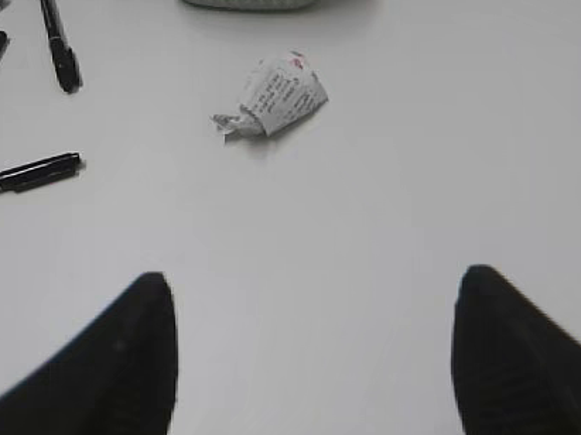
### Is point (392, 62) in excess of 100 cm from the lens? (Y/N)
N

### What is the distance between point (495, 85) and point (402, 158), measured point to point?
Approximately 8.7 cm.

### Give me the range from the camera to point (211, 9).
It's about 51.5 cm away.

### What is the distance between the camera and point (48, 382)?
About 8.6 cm from the camera.

